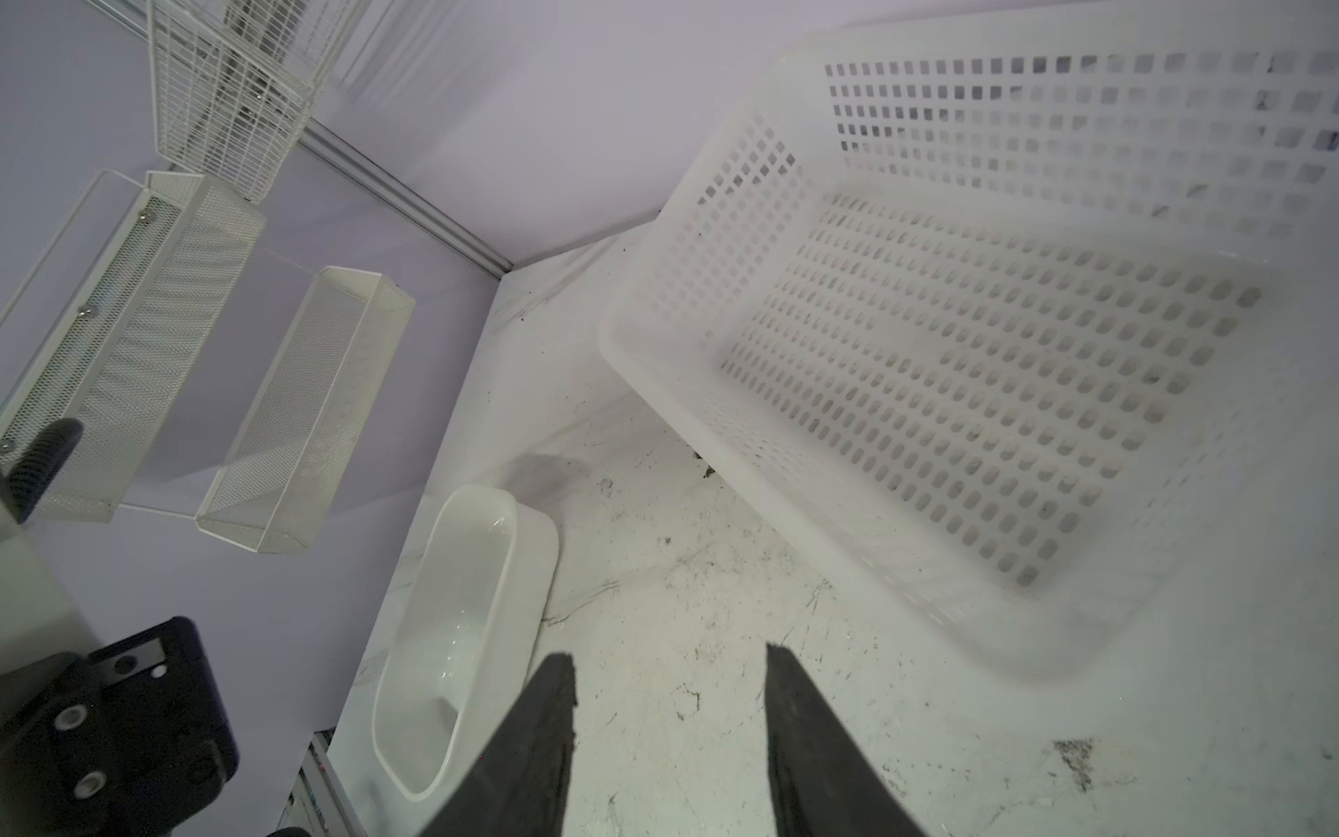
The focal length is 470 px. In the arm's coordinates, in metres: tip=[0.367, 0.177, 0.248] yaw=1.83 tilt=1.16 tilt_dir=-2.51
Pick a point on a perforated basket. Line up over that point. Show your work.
Perforated basket: pixel (973, 306)
Going straight down, the gripper lands at: (934, 697)
Offset right in the picture ≈ 0.084 m
Offset up in the picture ≈ 0.200 m
Picture right, in the arm's axes = (cos(yaw), sin(yaw)) = (cos(1.83), sin(1.83)) = (-0.256, 0.967)
Picture up, in the arm's axes = (-sin(yaw), cos(yaw)) = (-0.967, -0.256)
Move = offset right * picture right + offset up * picture up = 0.084 * (-0.256, 0.967) + 0.200 * (-0.967, -0.256) = (-0.215, 0.030) m
Goal = tip + move = (0.367, 0.177) + (-0.215, 0.030) = (0.152, 0.207) m
Length of the move = sqrt((-0.215)^2 + 0.030^2) = 0.217 m
Lined up before moving (within 0.02 m)? 0.217 >= 0.02, so no
